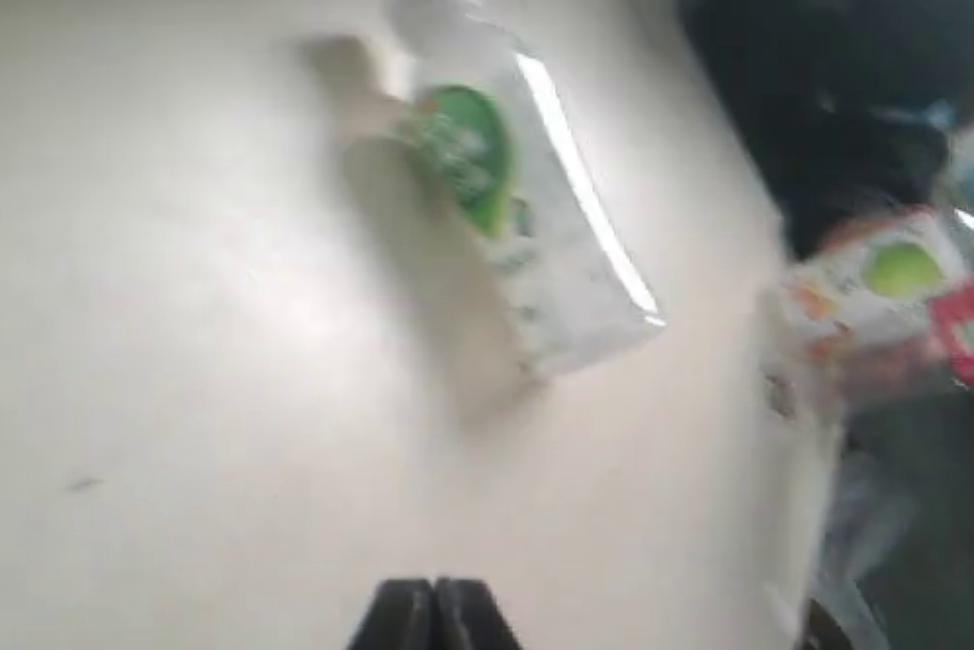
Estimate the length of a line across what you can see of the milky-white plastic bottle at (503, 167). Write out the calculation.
Actual span: about 5.6 cm
Endpoints: (452, 194), (569, 135)
Apparent span = sqrt((569 - 452)^2 + (194 - 135)^2) = 131 px
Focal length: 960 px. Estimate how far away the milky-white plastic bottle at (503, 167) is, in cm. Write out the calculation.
Distance = focal length * actual span / apparent span = 960 * 5.6 / 131 = 41.0 cm
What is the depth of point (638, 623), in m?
0.449
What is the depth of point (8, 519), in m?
0.240
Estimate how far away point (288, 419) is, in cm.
32.3
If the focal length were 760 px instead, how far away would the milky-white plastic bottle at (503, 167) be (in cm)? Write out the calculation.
Distance = focal length * actual span / apparent span = 760 * 5.6 / 131 = 32.5 cm
